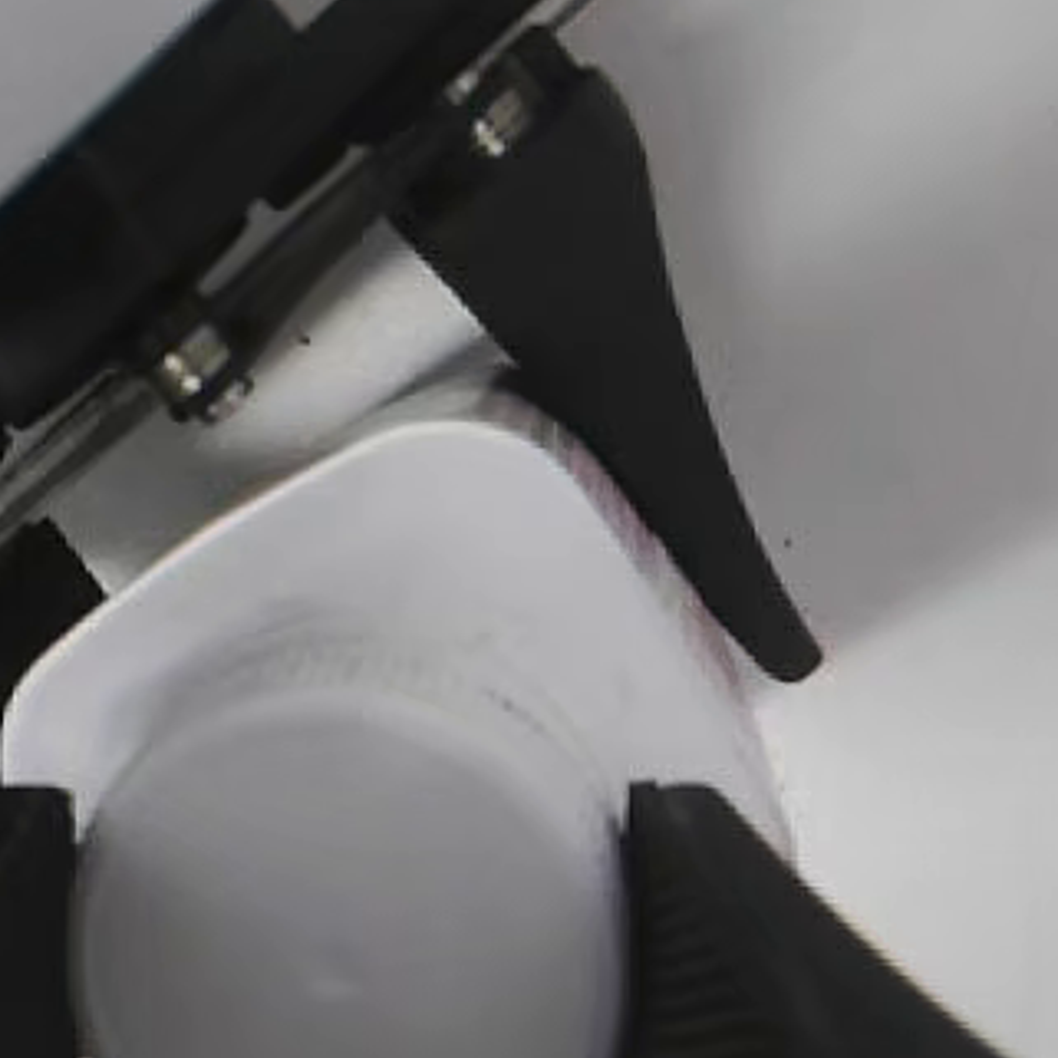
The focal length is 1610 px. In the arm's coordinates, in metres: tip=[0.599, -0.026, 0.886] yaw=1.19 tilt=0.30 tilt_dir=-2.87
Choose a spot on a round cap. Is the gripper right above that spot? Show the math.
Round cap: pixel (337, 964)
Spot straight below the gripper: (355, 911)
Offset right in the image ≈ 0.002 m
Offset up in the image ≈ 0.004 m
Image right, in the arm's axes = (cos(yaw), sin(yaw)) = (cos(1.19), sin(1.19)) = (0.372, 0.928)
Image up, in the arm's axes = (-sin(yaw), cos(yaw)) = (-0.928, 0.372)
Move = offset right · image right + offset up · image up = 0.002 · (0.372, 0.928) + 0.004 · (-0.928, 0.372) = (-0.003, 0.003) m
Goal = tip + move = (0.599, -0.026) + (-0.003, 0.003) = (0.596, -0.023) m
Distance to move = √((-0.003)² + 0.003²) = 0.004 m
Lined up (within 0.02 m)? 0.004 < 0.02, so yes
